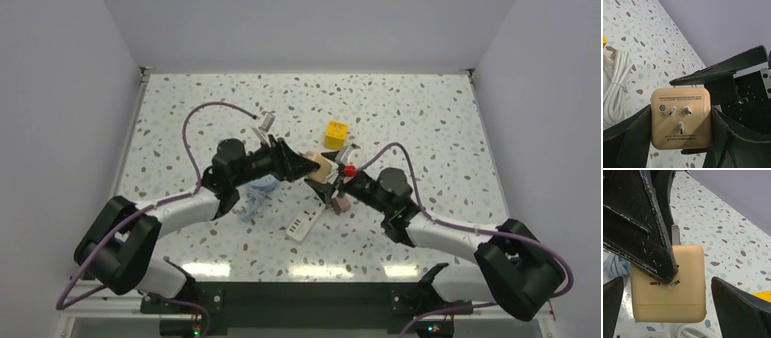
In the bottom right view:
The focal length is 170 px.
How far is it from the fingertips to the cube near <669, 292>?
The cube near <669, 292> is 0.03 metres away.
